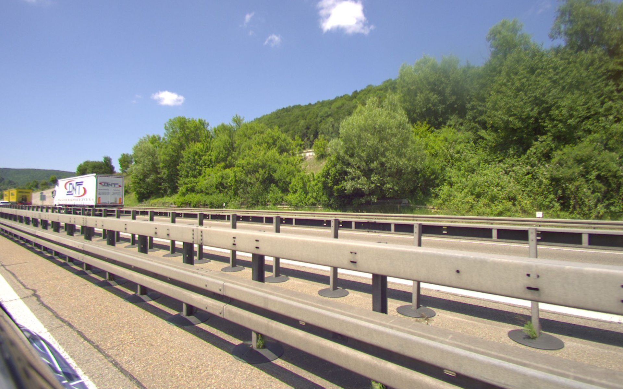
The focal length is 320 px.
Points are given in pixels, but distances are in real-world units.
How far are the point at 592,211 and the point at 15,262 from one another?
24.7 m

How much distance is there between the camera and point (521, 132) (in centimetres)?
2253

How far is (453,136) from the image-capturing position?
27.3 m

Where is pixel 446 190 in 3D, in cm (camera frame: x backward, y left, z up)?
(-2395, -1036, 23)

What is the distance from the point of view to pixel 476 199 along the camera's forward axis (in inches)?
855

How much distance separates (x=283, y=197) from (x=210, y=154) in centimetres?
1778

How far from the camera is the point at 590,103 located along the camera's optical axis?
19242 millimetres

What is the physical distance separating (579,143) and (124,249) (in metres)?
23.5

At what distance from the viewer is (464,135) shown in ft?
91.7

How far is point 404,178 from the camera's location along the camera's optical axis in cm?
2844

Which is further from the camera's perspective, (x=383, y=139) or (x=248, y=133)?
(x=248, y=133)

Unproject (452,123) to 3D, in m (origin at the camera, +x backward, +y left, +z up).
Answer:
(-29.36, -13.21, 6.17)

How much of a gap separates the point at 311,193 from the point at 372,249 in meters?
19.7

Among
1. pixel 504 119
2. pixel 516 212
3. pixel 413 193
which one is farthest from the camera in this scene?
pixel 413 193

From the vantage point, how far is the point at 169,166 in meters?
49.9

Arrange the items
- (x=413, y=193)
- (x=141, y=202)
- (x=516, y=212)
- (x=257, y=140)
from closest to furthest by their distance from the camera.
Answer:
1. (x=516, y=212)
2. (x=413, y=193)
3. (x=257, y=140)
4. (x=141, y=202)

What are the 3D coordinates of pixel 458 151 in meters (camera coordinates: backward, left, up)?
(-26.61, -12.43, 3.35)

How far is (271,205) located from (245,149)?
34.7 feet

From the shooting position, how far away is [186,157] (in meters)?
44.4

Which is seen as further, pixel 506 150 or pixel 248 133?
pixel 248 133

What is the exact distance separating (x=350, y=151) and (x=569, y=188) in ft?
47.8

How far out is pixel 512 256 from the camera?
351 inches

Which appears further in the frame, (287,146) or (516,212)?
(287,146)
